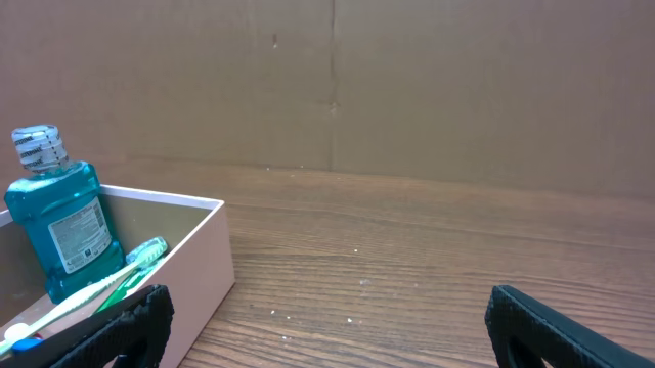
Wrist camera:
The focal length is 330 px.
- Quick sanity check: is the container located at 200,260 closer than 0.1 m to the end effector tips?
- No
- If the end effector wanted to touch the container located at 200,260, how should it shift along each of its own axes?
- Left 0.109 m, down 0.109 m, forward 0.161 m
